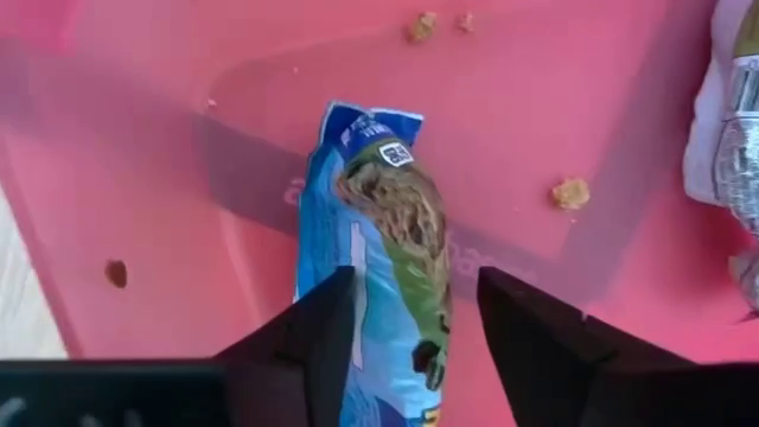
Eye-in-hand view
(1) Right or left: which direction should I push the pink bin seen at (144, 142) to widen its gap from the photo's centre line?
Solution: left
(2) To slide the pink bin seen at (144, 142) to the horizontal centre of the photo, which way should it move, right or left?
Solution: right
